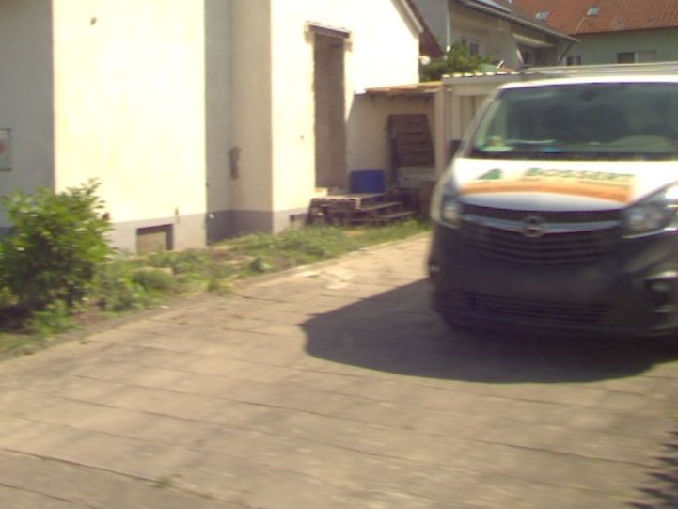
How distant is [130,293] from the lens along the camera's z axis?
327 inches

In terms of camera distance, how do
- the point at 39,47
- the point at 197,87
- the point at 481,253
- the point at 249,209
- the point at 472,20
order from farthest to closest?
the point at 472,20 → the point at 249,209 → the point at 197,87 → the point at 39,47 → the point at 481,253

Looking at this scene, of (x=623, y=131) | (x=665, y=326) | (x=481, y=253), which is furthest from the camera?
(x=623, y=131)

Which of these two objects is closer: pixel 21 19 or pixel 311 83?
pixel 21 19

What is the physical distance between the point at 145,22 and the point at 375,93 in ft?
17.2

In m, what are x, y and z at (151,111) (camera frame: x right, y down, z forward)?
(-2.53, -1.84, 12.18)

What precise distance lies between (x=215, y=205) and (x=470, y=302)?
7815mm

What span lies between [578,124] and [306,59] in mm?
6935

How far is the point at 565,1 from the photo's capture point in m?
53.9

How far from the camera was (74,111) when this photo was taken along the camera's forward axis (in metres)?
10.9

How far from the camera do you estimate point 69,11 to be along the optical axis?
35.1 feet

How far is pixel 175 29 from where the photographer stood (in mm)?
12511

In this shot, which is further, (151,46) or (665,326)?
(151,46)

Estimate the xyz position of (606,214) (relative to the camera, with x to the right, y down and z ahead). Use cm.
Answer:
(169, -25, 604)

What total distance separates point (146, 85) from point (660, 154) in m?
7.46

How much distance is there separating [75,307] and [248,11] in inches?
287

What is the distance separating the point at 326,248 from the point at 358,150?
5.55 metres

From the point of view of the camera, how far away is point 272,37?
1353 cm

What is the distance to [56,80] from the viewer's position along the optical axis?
34.8ft

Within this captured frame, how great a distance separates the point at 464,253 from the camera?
21.2 feet

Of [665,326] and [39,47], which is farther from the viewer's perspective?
[39,47]

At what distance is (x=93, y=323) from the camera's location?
739cm

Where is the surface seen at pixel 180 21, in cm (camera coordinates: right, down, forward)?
(-223, -315, 1263)
